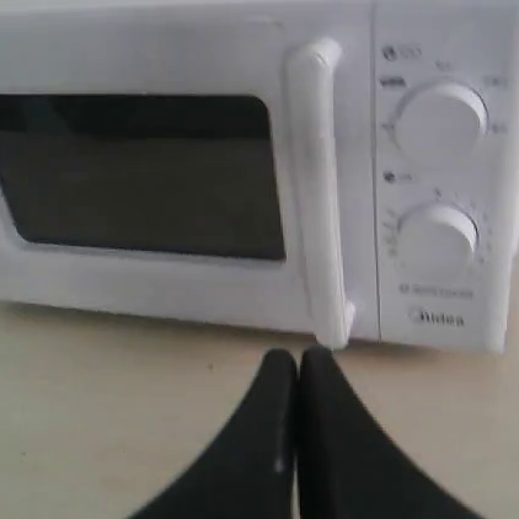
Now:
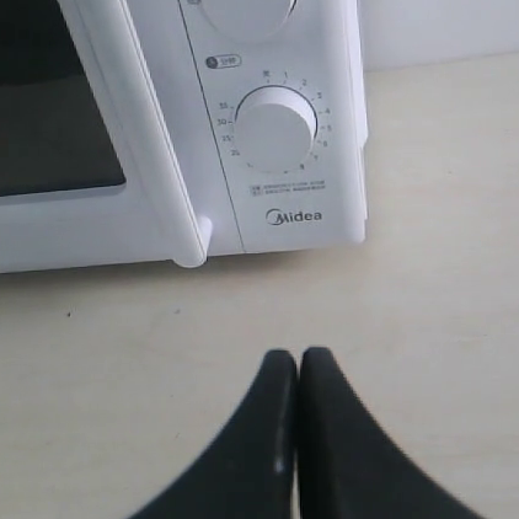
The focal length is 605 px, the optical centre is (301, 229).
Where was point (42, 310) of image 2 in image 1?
[190, 358]
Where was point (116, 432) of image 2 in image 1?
hidden
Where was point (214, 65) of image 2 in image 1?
[391, 180]
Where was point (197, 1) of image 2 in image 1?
[390, 128]
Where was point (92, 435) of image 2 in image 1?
hidden
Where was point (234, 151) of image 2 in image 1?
[391, 252]
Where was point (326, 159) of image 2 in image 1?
[479, 274]
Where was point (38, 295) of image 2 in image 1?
[188, 343]
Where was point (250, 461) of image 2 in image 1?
on the gripper
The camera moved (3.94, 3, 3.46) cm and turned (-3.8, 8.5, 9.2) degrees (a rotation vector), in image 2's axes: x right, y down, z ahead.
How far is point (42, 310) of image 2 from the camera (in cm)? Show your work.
In image 1: (190, 358)
Lens distortion: small
Corrected for the turn = (190, 358) rotated by (3.8, -8.5, -9.2) degrees = (116, 344)
Shift in x = 116 - 42 = 74 px
Pixels from centre = 116 - 301 = -185 px
Depth = (focal length × move right - pixels from centre × move ahead) / shift = (605 × 3.94 - (-185) × 3.46) / 74 = (2383.7 - (-640.1)) / 74 = 3023.8 / 74 = 40.9 cm
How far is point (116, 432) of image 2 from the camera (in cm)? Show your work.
In image 1: hidden, so can't triangulate
Depth ≈ 32.4 cm
